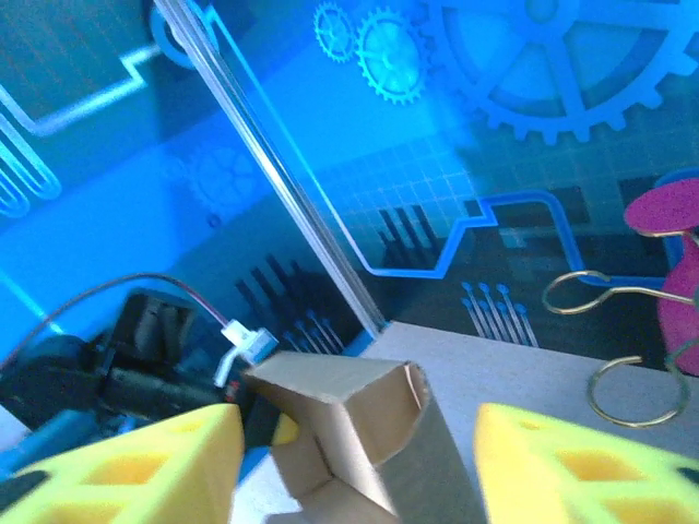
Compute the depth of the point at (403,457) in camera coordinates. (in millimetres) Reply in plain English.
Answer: The point at (403,457) sits about 235 mm away.
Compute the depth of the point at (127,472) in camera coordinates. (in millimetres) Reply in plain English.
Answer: Roughly 71 mm from the viewpoint.
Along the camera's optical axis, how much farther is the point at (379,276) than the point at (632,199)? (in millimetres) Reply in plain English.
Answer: 483 mm behind.
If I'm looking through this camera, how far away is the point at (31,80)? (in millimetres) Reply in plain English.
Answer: That's 677 mm.
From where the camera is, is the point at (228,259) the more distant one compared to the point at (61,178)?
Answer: Yes.
